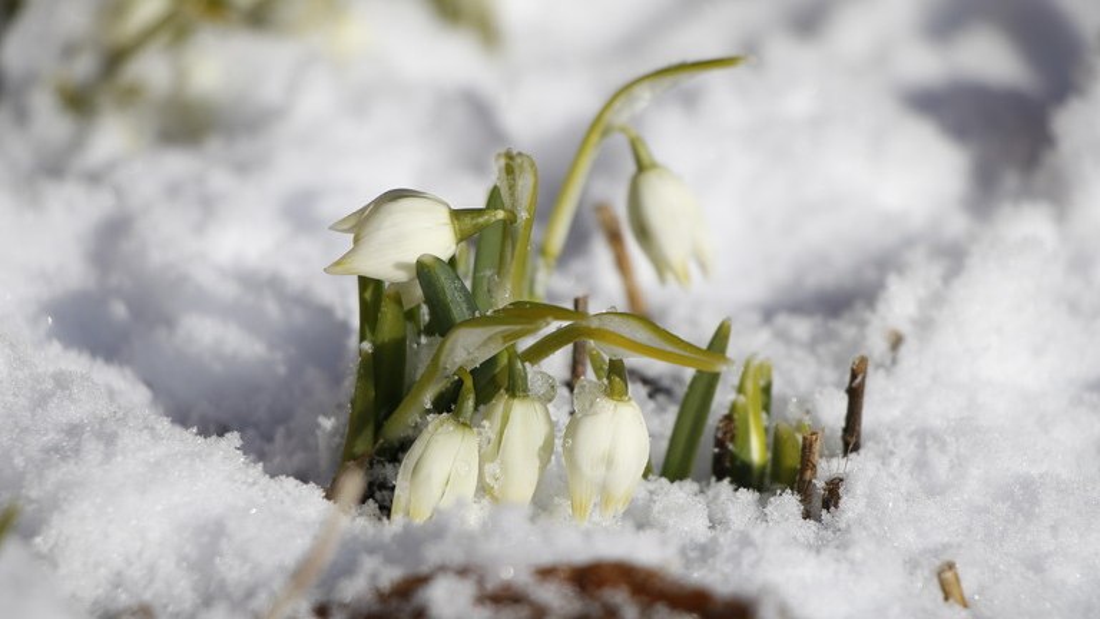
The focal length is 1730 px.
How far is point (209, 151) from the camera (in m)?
0.517
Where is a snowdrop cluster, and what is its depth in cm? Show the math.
Pixel: (497, 328)
Opposite edges: (394, 513), (703, 62)
Span in pixels = √((703 − 394)² + (513 − 62)²) = 547 px
Actual span ≈ 10.0 cm
Distance from the camera = focal length × actual span / span in pixels = 1730 × 10.0 / 547 = 31.6 cm
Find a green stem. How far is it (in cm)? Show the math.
Pixel: (590, 154)
Opposite edges: (536, 282), (691, 62)
Span in pixels = √((691 − 536)² + (282 − 62)²) = 269 px
Actual span ≈ 6.2 cm
Distance from the camera = focal length × actual span / span in pixels = 1730 × 6.2 / 269 = 39.9 cm
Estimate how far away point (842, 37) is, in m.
0.575
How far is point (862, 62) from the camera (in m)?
0.565
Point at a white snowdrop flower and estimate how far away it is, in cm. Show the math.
Pixel: (404, 234)
Opposite edges: (325, 268), (510, 214)
Span in pixels = √((510 − 325)² + (268 − 214)²) = 193 px
Actual span ≈ 3.5 cm
Distance from the camera = focal length × actual span / span in pixels = 1730 × 3.5 / 193 = 31.4 cm
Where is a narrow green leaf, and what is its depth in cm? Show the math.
Pixel: (626, 341)
Opposite edges: (527, 347), (725, 356)
Span in pixels = √((725 − 527)² + (356 − 347)²) = 198 px
Actual span ≈ 3.5 cm
Distance from the camera = focal length × actual span / span in pixels = 1730 × 3.5 / 198 = 30.6 cm
